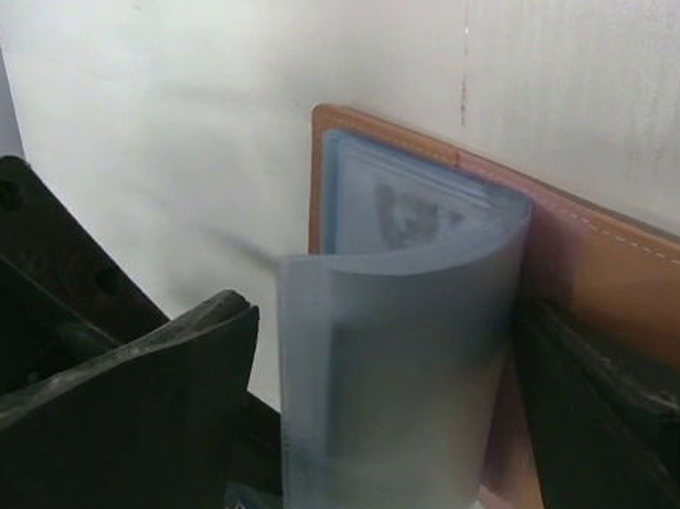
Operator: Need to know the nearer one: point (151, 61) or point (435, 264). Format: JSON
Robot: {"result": "point (435, 264)"}
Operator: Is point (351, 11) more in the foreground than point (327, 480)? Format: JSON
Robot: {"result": false}
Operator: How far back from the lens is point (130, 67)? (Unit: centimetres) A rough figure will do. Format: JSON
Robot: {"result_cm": 32}
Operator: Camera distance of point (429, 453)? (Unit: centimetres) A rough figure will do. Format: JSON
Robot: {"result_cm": 13}
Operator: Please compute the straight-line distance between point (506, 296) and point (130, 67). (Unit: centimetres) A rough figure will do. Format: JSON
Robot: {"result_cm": 26}
